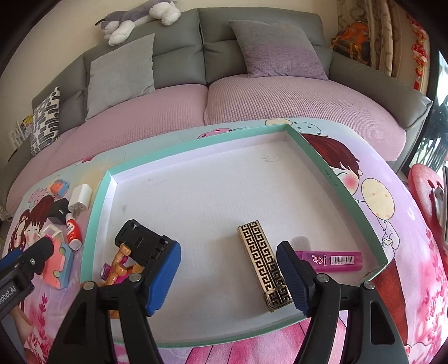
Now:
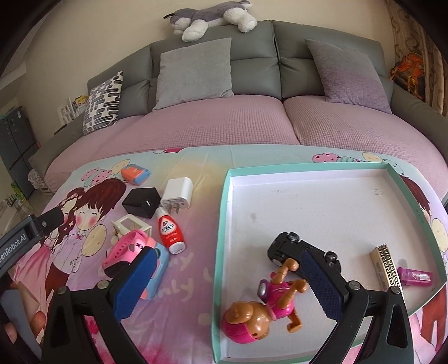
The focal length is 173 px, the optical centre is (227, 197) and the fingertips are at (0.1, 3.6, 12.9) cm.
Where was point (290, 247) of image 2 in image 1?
[130, 233]
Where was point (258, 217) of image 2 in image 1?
[127, 209]
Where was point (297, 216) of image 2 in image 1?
[159, 201]
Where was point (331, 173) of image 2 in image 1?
[211, 148]
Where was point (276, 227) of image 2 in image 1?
[138, 215]
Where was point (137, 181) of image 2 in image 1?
[60, 193]
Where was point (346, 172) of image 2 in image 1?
[231, 143]
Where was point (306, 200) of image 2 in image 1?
[172, 183]
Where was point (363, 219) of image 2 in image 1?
[237, 193]
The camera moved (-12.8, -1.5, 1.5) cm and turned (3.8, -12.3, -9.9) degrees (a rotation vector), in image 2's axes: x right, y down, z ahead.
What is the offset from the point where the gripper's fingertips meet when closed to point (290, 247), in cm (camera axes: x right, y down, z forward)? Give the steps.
Same point in image 1: (130, 233)
Lens distortion: too large to triangulate
Estimated depth ≈ 14.9 cm
Right of the camera ≈ 5.9 cm
Down from the camera ≈ 4.6 cm
Offset = (right, down, depth) − fingertips = (5.9, 4.6, 14.9) − (0.1, 3.6, 12.9) = (5.8, 1.0, 2.0) cm
Between the fingers? no
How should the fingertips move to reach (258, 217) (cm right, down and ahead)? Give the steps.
Same point in image 1: (127, 209)
Lens distortion: too large to triangulate
Estimated depth ≈ 21.2 cm
Right of the camera = (x − centre x) × depth / focal length = (258 − 227) × 21.2 / 173 = 3.8 cm
Down from the camera = (y − centre y) × depth / focal length = (217 − 197) × 21.2 / 173 = 2.5 cm
Offset = (right, down, depth) − fingertips = (3.8, 2.5, 21.2) − (0.1, 3.6, 12.9) = (3.7, -1.1, 8.3) cm
Between the fingers? no
